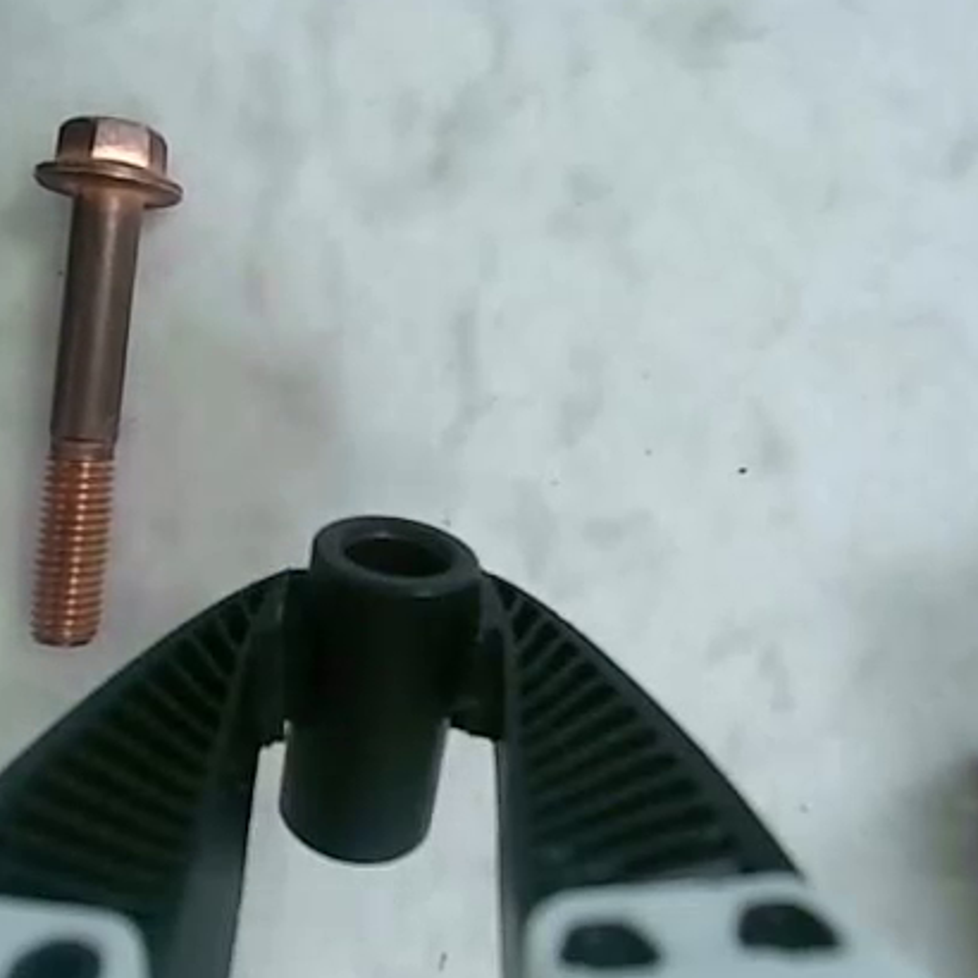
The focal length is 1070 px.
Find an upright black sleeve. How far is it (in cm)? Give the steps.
Pixel: (378, 683)
Edge pixels: (336, 857), (407, 521)
Size in the image = √((407 - 336)² + (857 - 521)²) = 343 px
Actual size ≈ 4.0 cm
Distance = focal length · actual size / size in the image = 1070 · 4.0 / 343 = 12.5 cm
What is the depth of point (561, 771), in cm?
9.4
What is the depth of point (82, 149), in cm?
14.5
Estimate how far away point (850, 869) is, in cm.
15.7
